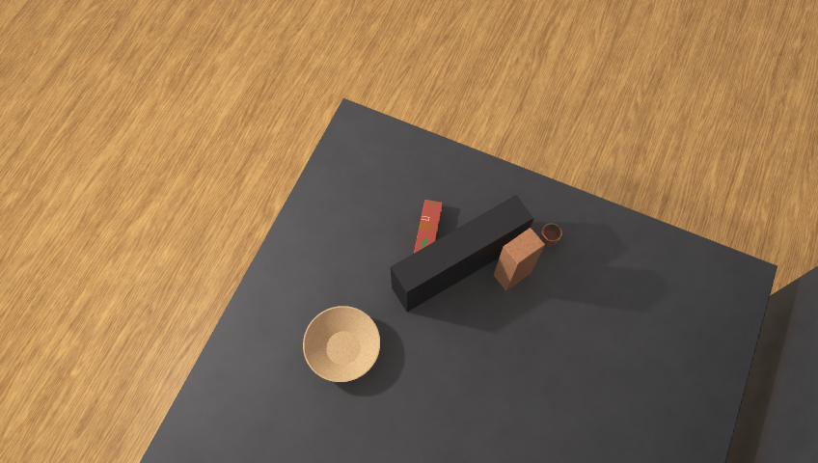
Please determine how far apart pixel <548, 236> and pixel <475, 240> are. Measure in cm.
16.8
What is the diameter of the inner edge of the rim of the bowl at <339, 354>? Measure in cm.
11.0
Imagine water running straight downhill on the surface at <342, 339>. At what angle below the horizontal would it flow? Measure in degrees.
0
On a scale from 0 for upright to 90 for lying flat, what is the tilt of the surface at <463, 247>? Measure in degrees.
90
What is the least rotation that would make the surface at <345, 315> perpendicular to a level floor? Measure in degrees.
44
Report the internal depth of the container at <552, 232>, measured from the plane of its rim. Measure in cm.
2.4
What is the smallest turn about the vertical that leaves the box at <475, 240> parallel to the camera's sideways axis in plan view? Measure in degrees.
31
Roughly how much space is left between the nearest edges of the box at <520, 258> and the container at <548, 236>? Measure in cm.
4.6
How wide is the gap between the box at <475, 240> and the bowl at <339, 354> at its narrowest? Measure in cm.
5.4
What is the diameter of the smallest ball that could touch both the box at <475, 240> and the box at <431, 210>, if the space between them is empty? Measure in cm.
0.5
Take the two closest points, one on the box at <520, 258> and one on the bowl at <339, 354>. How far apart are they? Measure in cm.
20.3
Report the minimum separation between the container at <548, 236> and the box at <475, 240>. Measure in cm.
2.7
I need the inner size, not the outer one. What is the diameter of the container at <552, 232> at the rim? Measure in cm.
2.8
